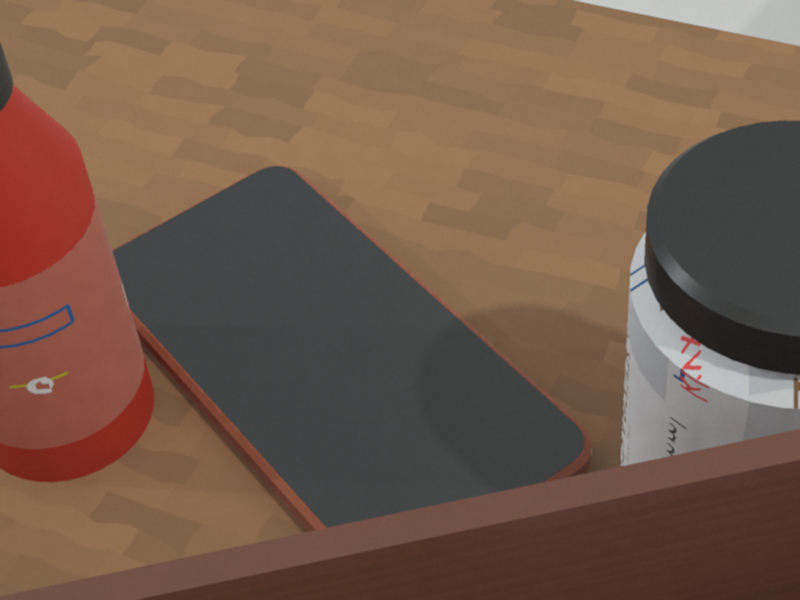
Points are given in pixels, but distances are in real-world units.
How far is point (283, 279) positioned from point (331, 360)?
0.035 meters

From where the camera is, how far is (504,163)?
480 mm

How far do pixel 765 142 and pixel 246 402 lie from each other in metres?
0.164

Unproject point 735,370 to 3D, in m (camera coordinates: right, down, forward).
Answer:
(0.065, 0.014, 0.294)

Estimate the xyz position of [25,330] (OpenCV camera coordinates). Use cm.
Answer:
(-9.0, 0.7, 36.4)

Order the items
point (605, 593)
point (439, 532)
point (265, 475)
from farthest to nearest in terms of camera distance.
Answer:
point (265, 475)
point (605, 593)
point (439, 532)

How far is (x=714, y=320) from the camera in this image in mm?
287

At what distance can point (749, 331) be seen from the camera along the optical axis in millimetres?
284

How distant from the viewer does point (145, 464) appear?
1.344 ft

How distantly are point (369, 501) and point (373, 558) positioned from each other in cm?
14.1

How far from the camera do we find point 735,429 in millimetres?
301

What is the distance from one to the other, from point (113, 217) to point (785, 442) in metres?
0.277

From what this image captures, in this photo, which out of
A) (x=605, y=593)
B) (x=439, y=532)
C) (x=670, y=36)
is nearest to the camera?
(x=439, y=532)

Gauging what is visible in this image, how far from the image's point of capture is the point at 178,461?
0.409 m

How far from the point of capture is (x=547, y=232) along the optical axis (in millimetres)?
458

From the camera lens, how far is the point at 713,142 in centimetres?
31.5

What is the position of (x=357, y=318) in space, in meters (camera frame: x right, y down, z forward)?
(-0.012, 0.005, 0.429)

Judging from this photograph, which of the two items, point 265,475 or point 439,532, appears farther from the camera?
point 265,475

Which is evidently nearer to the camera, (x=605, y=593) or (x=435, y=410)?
(x=605, y=593)

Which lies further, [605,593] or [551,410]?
[551,410]

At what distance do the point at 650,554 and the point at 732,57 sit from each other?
28.4 centimetres

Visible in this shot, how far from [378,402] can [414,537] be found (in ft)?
0.537

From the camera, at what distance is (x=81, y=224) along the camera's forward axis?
361 millimetres
